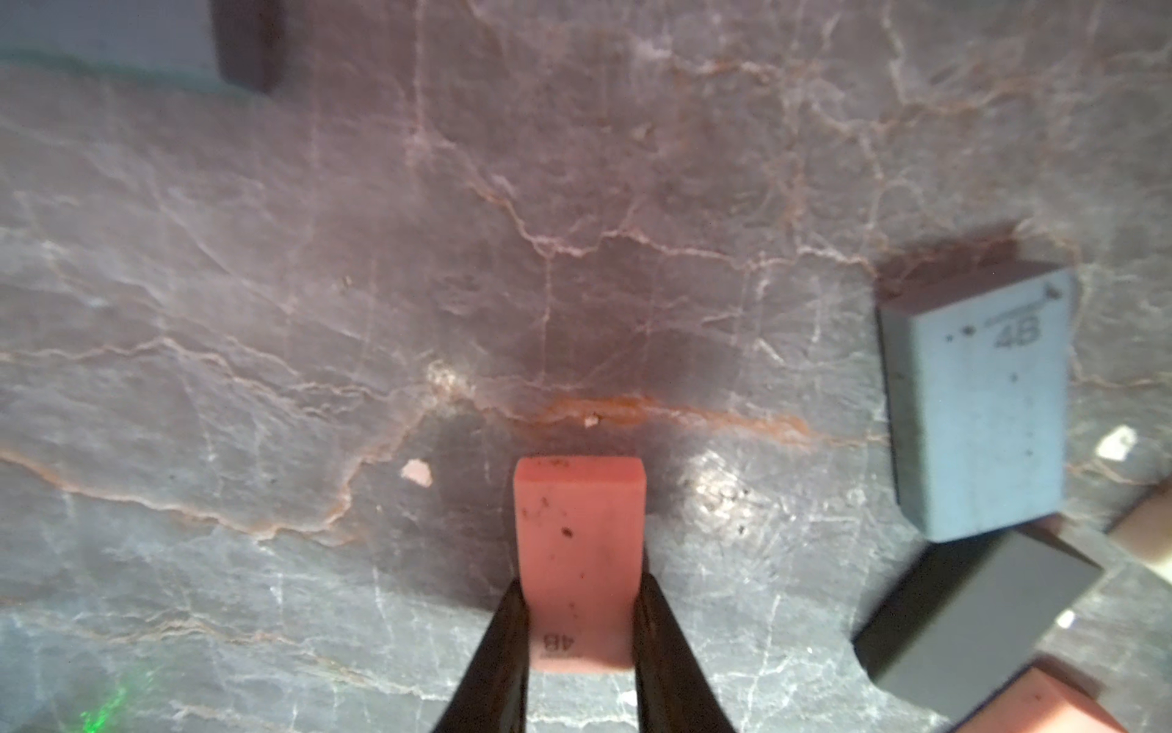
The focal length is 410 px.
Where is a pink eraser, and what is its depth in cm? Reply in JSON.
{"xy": [580, 497], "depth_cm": 7.8}
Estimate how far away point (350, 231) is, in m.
0.07
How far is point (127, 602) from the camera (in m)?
0.10
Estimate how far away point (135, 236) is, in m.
0.07
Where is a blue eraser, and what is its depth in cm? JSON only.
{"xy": [974, 334], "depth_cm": 6.7}
